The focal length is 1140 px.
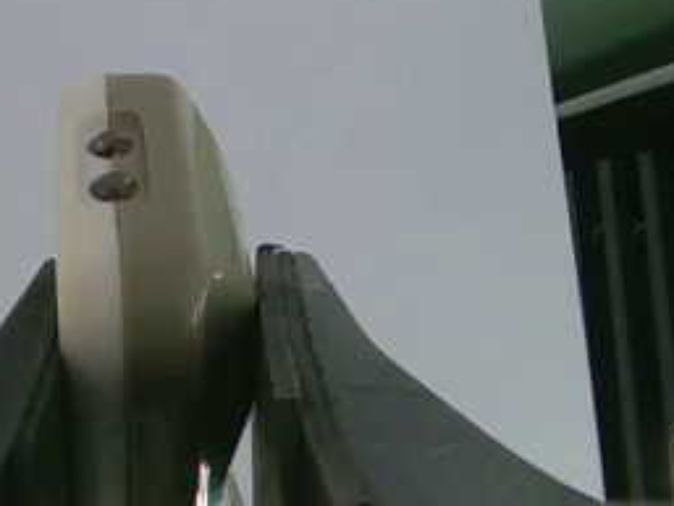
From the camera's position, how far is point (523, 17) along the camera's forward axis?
1092 millimetres

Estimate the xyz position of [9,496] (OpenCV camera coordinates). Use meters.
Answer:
(-0.022, 0.016, 0.076)

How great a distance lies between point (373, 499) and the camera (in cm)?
7.9

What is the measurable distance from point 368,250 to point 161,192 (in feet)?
2.885

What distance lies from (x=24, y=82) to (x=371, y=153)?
30.9 centimetres

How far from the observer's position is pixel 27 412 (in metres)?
0.093

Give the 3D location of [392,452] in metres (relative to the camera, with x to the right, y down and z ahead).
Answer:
(0.004, 0.015, 0.091)

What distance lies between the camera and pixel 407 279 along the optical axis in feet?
3.319

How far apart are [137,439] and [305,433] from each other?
0.025m

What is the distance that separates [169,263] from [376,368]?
23mm

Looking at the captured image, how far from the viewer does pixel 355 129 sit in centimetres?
100.6

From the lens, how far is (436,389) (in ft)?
3.326

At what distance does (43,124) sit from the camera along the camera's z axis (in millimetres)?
894

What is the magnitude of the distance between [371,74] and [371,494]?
0.954 metres

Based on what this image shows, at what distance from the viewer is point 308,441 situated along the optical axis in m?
0.093

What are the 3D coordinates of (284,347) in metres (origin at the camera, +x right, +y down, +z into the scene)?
(-0.006, 0.009, 0.116)

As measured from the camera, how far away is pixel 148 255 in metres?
0.115
